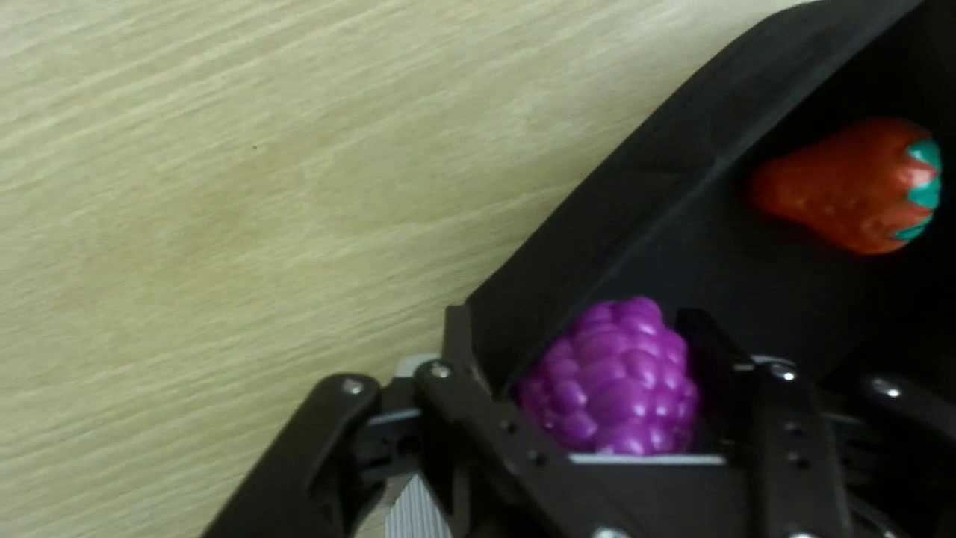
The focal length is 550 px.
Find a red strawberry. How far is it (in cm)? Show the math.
Location: (851, 187)
Opposite edges: (828, 137), (881, 254)
Span in the image = sqrt((881 - 828)^2 + (254 - 137)^2) = 128 px
Real span: about 4.4 cm
Distance from the camera = focal length * real span / span in the image = 550 * 4.4 / 128 = 18.9 cm
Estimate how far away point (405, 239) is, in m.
0.196
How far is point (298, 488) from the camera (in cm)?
8.6
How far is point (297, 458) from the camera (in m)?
0.093
